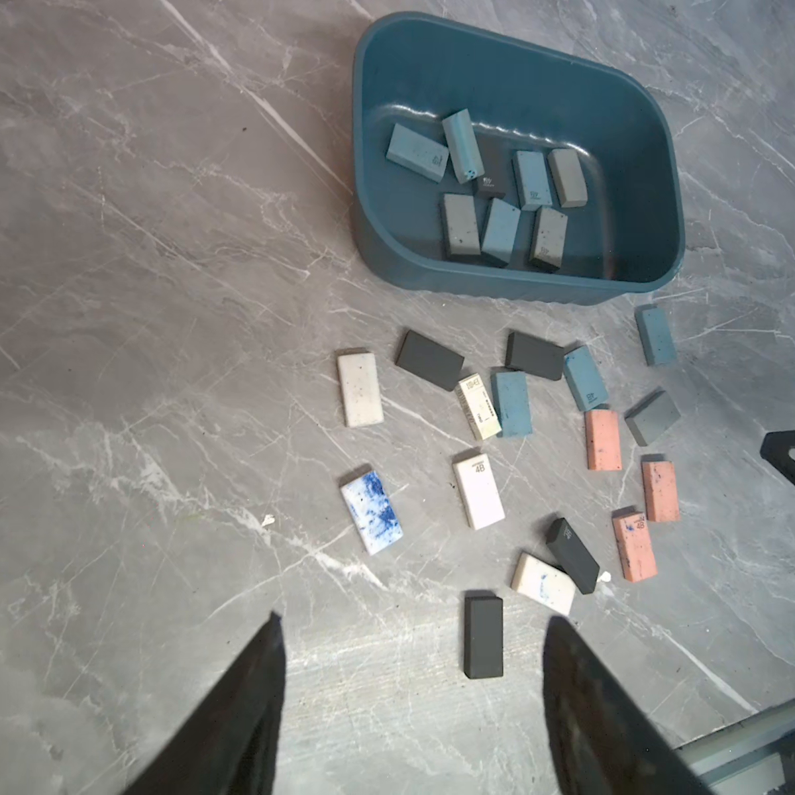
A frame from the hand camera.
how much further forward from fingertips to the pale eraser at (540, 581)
approx. 0.16 m
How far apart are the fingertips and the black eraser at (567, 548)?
approx. 0.25 m
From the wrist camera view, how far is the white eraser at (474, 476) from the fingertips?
approx. 0.21 m
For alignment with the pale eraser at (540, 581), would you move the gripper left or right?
right
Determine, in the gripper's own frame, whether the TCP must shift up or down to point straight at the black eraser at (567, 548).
down
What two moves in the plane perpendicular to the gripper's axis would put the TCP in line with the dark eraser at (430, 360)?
right by 0.01 m / down by 0.03 m
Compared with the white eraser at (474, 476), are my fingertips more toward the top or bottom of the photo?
bottom
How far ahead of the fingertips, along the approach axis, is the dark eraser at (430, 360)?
approx. 0.22 m
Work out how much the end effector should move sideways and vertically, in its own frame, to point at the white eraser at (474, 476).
right by 0.04 m / down by 0.10 m
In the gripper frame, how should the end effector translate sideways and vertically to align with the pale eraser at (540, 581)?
right by 0.08 m / down by 0.16 m
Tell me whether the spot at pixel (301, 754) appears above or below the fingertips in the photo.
below
